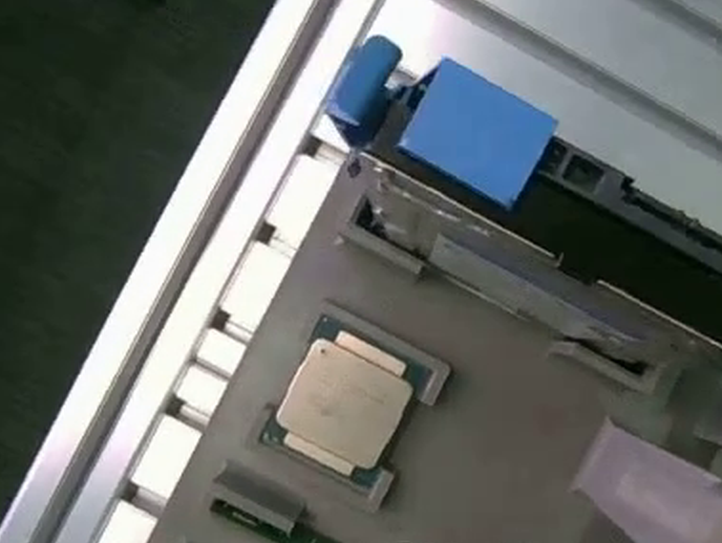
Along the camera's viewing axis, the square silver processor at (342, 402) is 285 mm out.
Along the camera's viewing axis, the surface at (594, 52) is 312 mm out.
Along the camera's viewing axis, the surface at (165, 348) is 314 mm out.
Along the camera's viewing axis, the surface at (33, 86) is 1217 mm out.
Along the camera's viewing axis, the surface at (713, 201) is 306 mm out.
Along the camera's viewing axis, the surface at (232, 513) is 276 mm out.
